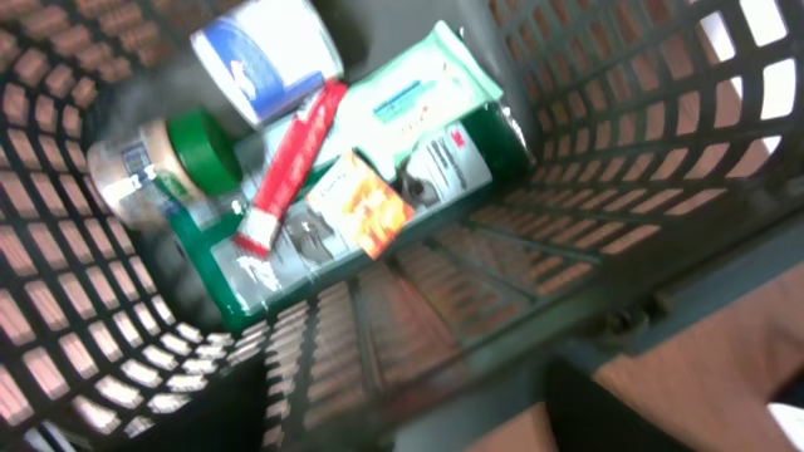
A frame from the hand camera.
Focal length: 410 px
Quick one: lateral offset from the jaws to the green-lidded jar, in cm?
16.4 cm to the left.
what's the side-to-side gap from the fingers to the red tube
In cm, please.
9.2 cm to the left.
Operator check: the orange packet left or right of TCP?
Left.
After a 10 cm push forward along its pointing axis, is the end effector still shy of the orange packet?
Yes.
